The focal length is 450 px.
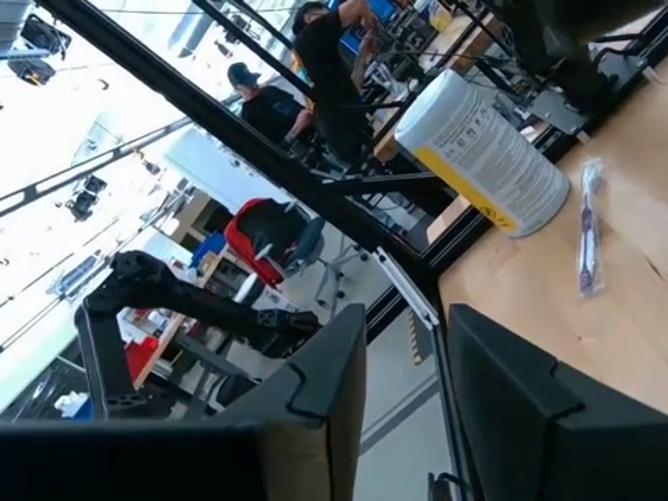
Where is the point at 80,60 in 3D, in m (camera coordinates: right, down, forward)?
(-2.143, -1.611, 3.966)

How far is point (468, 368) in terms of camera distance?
0.089 m

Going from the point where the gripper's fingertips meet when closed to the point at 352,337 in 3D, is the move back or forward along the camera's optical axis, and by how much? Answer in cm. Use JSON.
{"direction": "back", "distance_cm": 2.4}

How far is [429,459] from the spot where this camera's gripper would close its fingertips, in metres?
0.428

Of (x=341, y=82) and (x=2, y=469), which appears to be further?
(x=341, y=82)

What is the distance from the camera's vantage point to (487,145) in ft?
1.685

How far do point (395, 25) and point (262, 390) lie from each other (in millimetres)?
2995

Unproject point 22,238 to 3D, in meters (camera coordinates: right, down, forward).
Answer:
(-3.286, -0.126, 5.031)

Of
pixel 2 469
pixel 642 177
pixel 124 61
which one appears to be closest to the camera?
pixel 2 469

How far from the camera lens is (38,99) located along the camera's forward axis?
3.840 meters

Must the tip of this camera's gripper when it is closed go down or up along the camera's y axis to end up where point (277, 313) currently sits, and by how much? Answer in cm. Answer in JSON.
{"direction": "down", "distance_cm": 9.4}

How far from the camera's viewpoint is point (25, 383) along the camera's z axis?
15.465 ft

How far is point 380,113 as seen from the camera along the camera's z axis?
2.130 meters

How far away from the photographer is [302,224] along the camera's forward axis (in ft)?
13.195

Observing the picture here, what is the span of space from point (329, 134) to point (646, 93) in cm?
180.5

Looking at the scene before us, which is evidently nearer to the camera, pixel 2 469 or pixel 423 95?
pixel 2 469

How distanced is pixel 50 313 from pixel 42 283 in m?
0.339

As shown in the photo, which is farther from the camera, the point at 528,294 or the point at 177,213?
the point at 177,213

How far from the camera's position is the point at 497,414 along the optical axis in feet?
0.249

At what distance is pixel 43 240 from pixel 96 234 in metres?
0.499

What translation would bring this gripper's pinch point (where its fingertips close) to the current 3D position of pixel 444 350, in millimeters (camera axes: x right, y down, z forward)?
(125, 111, 469)

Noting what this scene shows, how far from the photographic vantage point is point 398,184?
0.664 metres

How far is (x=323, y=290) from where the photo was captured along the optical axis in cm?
412.8

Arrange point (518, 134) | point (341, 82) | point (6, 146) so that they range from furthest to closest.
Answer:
point (6, 146), point (341, 82), point (518, 134)

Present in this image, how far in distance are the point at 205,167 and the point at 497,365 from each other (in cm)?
607.7

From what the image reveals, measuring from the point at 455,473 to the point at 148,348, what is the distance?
369.3 cm

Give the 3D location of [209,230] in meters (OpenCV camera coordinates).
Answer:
(-1.542, -0.254, 5.779)
